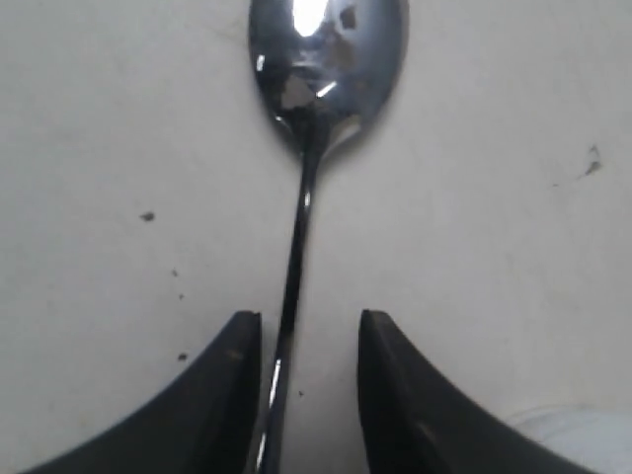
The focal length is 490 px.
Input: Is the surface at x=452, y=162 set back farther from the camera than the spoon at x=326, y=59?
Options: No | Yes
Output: Yes
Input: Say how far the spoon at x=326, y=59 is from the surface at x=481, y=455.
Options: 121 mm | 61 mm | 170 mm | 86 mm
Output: 86 mm
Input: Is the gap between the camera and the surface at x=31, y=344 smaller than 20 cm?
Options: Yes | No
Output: Yes
